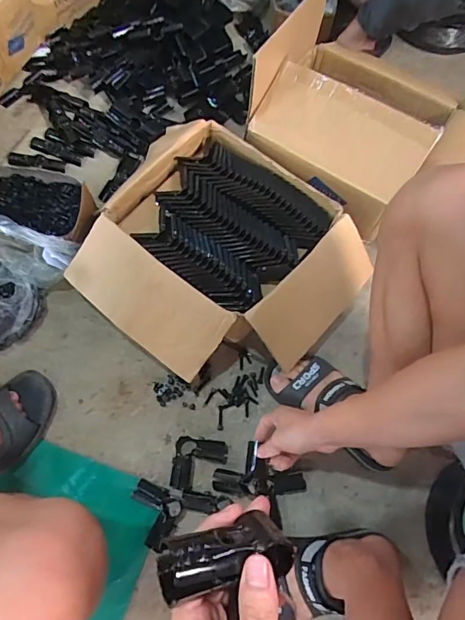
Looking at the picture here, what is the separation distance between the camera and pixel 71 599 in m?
0.332

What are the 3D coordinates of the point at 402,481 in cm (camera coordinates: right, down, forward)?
(27.8, 28.2, 74.0)

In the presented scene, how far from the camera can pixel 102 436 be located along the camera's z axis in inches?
29.25

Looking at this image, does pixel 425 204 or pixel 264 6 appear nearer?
pixel 425 204

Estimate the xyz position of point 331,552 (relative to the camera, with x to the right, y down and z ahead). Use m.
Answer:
(0.140, 0.346, 0.641)

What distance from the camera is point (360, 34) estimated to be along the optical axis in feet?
3.450

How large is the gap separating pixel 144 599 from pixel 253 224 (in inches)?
24.68

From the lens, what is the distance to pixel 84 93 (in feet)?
3.248

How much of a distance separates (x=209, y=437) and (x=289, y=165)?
505 mm

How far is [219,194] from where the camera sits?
790 millimetres

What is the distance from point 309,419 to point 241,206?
1.296 ft

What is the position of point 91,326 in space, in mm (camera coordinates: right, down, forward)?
(-262, 30, 801)

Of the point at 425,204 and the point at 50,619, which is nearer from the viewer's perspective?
the point at 50,619

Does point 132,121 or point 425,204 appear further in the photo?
point 132,121

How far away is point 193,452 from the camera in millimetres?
723

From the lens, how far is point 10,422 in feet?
2.313

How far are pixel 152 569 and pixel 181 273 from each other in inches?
18.27

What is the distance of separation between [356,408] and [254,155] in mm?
508

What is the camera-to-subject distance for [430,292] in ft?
1.653

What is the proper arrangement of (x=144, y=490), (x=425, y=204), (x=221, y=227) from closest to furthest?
(x=425, y=204), (x=144, y=490), (x=221, y=227)

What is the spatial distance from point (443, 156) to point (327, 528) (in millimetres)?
647

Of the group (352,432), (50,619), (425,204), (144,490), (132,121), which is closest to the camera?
(50,619)

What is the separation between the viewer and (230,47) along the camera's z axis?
3.483 feet
